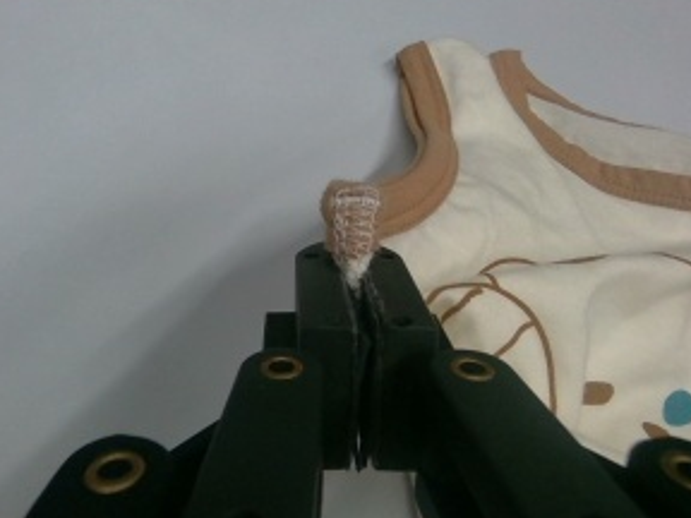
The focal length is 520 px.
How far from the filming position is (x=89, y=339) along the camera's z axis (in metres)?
0.125

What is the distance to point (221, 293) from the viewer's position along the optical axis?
0.140m

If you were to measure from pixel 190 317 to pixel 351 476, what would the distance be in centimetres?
5.6

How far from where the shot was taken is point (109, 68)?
17.4 cm

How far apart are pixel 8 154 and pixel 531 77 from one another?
19.8 cm

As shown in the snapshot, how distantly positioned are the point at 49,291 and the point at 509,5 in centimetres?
23.4

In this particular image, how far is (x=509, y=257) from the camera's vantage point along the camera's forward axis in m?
0.169

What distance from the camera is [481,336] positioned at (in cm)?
12.5

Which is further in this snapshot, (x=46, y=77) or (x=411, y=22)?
(x=411, y=22)

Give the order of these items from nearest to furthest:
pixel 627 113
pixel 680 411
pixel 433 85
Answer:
pixel 680 411, pixel 433 85, pixel 627 113

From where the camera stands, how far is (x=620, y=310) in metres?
0.164

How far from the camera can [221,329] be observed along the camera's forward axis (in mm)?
135

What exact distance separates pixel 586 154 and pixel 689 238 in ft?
0.151

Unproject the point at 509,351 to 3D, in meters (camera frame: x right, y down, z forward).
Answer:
(0.038, 0.021, 0.125)

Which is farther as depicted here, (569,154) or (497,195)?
(569,154)

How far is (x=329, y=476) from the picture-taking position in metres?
0.119

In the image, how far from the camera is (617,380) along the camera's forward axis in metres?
0.151

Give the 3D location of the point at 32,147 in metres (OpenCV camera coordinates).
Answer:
(-0.095, -0.034, 0.150)

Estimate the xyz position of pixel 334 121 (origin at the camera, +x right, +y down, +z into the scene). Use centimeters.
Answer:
(-0.4, -4.9, 18.5)

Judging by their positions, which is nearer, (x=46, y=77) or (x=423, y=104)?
(x=46, y=77)

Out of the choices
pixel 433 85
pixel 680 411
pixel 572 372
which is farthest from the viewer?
pixel 433 85

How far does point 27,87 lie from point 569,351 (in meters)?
0.180

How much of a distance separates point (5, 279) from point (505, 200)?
5.94 inches
